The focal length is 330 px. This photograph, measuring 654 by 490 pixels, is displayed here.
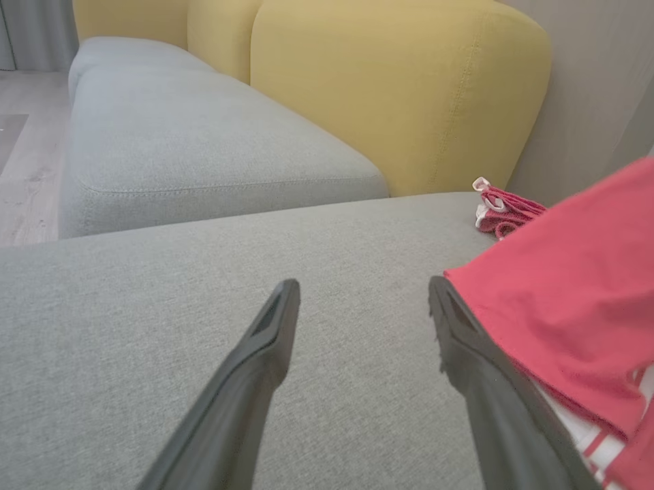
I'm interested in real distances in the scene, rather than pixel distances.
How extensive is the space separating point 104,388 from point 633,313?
30.7 centimetres

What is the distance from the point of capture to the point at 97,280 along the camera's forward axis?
25.4cm

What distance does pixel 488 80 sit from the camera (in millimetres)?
602

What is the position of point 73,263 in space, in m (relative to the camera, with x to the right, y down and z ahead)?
(-0.196, 0.014, 0.273)

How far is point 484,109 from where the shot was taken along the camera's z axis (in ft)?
2.067

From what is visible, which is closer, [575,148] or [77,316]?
[77,316]

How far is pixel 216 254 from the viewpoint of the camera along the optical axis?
0.297 meters

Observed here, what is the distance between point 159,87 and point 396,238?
88.6 centimetres

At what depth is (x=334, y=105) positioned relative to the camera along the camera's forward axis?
927 millimetres

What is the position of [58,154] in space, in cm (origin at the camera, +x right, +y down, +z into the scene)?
(-107.2, -36.2, 142.0)

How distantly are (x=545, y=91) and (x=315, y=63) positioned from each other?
0.629m

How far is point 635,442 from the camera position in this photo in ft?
0.529

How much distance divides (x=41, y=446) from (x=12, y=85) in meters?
3.101

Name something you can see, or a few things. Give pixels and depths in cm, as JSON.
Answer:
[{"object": "garment", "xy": [607, 286], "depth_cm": 19.7}]

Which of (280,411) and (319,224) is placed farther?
(319,224)

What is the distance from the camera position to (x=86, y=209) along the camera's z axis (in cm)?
48.3

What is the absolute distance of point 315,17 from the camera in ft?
3.253

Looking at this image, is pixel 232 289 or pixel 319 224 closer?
pixel 232 289
